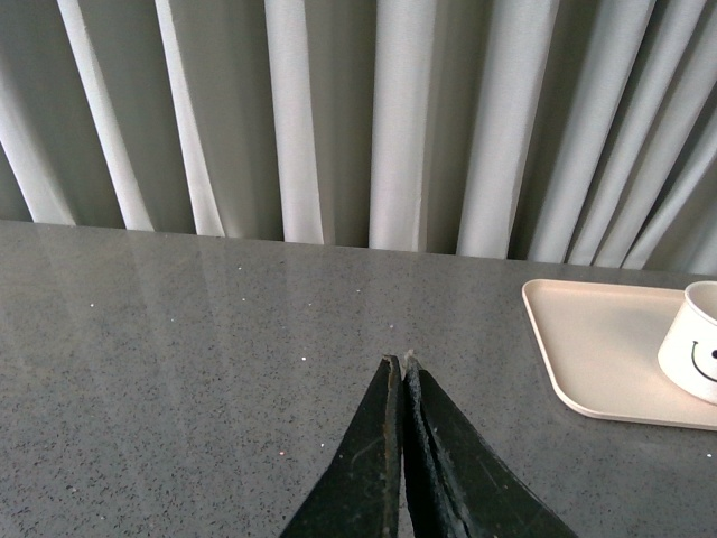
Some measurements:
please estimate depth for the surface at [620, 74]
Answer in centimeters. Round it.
It's roughly 48 centimeters from the lens.
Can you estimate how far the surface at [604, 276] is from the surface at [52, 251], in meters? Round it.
That's roughly 0.79 meters.
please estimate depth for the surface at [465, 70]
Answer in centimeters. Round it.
Somewhere near 54 centimeters.
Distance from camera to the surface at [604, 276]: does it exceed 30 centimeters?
yep
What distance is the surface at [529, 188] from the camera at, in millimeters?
It's 621 millimeters away.
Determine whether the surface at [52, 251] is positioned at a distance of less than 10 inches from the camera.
nope
